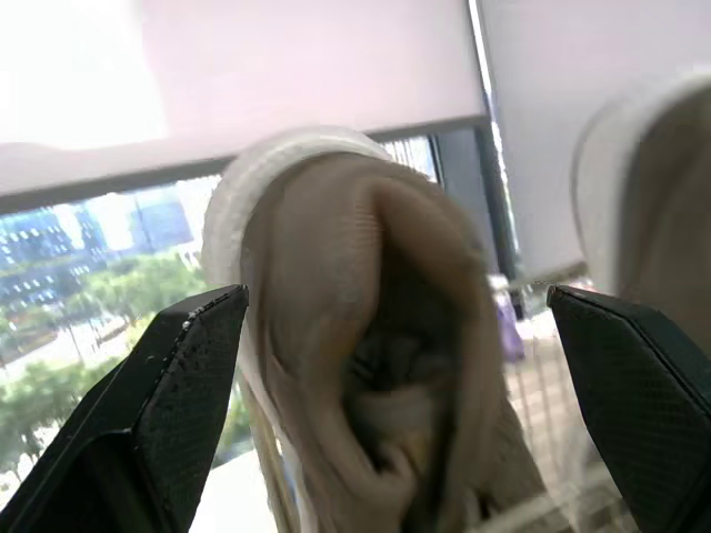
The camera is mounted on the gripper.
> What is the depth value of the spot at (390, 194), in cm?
9.9 centimeters
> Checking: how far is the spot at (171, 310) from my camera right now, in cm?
8.0 centimeters
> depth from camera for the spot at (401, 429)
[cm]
9.8 centimeters
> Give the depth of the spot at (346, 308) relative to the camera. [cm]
9.1 centimeters
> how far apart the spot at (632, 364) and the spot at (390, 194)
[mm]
57 millimeters
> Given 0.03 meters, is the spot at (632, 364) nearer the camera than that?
nope
